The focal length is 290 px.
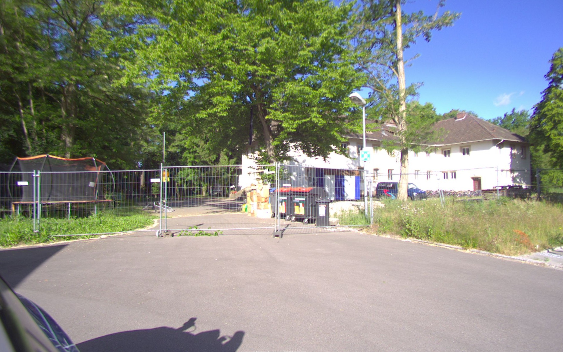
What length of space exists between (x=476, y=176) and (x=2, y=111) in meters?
52.0

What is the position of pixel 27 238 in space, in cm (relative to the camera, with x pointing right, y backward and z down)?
(-675, -791, 168)

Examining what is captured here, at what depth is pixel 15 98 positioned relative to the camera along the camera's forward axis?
23.9 metres

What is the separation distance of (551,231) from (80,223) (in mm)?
14357

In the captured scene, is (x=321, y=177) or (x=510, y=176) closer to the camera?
(x=321, y=177)

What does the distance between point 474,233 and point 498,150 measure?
3976cm

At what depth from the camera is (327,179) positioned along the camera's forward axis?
70.7 ft

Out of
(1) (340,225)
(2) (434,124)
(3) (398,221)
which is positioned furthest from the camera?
(2) (434,124)

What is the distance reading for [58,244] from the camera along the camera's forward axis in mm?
8042

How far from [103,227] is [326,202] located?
26.0 feet

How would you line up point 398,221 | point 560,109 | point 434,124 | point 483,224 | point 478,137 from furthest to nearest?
point 478,137 → point 560,109 → point 434,124 → point 398,221 → point 483,224

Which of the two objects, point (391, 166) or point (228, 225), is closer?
point (228, 225)

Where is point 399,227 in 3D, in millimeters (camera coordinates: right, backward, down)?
(3720, -8901, 1556)

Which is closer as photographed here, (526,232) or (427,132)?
(526,232)

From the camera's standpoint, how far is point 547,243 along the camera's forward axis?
6.93 metres

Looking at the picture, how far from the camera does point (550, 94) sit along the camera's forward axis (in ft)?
117

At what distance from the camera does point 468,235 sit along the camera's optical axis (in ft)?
23.9

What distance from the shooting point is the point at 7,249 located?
7.41 metres

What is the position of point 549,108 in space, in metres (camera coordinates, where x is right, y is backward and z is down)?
(31.21, -33.51, -7.41)

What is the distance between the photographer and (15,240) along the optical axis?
776 centimetres

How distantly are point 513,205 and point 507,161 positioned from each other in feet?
124

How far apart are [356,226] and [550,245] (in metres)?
5.02

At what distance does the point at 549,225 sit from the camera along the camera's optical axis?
25.7 feet
